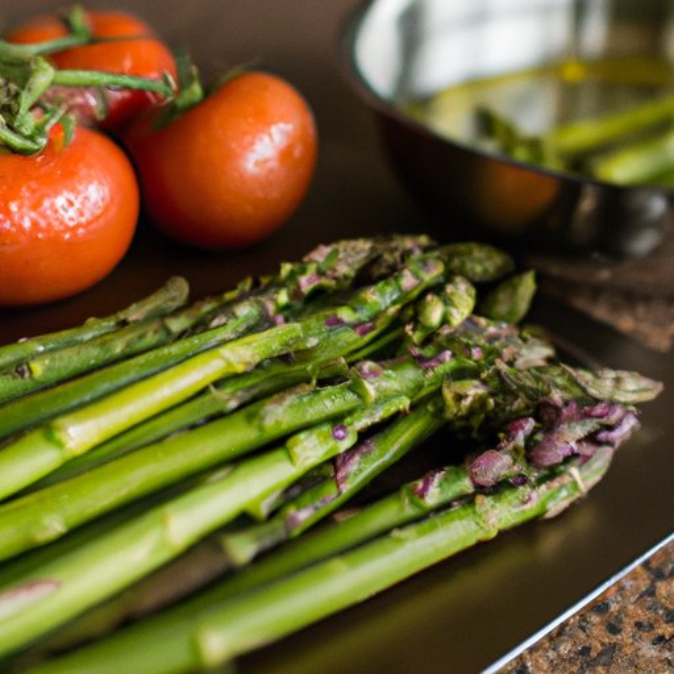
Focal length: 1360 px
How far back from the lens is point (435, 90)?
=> 56.7 cm
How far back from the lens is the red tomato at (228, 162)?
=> 43.0 cm
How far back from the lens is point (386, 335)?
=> 39.2 cm
